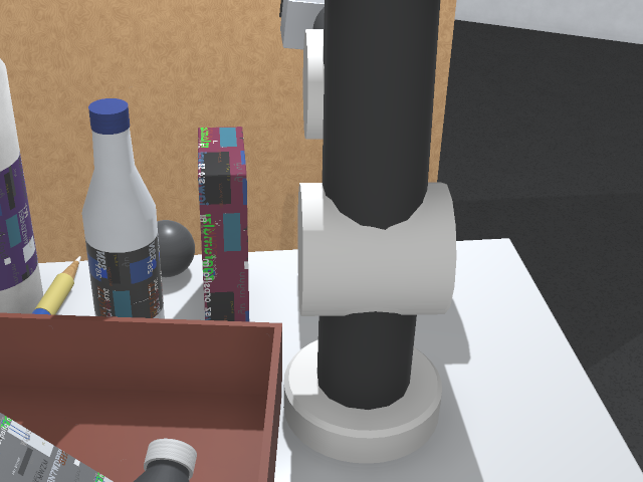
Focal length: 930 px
- measured depth of pixel x=127, y=468: 711 mm
- farther from camera (the bottle at x=120, y=222 vs the marker at x=57, y=290): The marker
- estimated 3D distance, the marker at x=57, y=290 to the box at x=223, y=223: 197 mm
- Euclidean the bottle at x=120, y=222–pixel x=323, y=422: 226 mm
